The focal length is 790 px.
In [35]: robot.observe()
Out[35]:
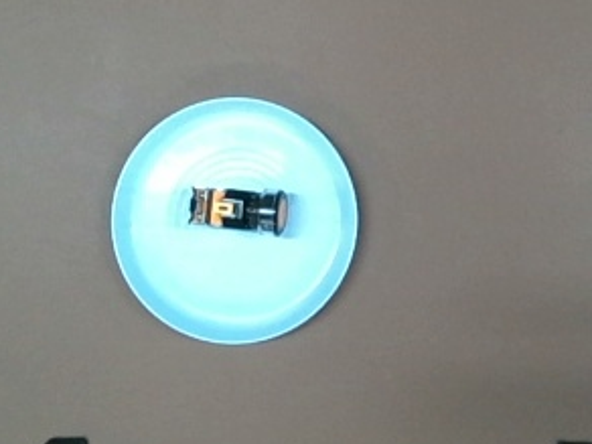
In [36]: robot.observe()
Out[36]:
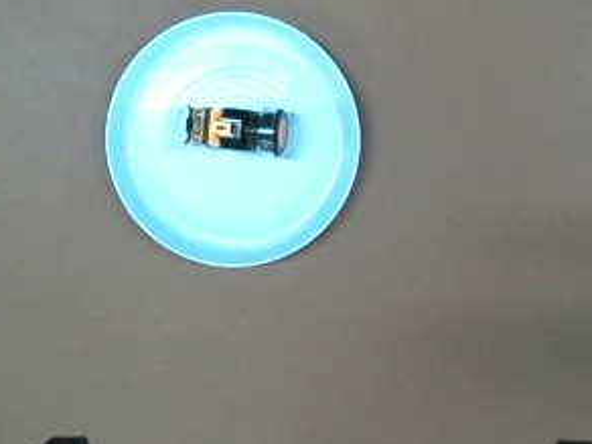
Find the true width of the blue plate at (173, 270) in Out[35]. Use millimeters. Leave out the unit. 187
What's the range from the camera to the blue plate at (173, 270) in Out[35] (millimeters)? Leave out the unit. 602
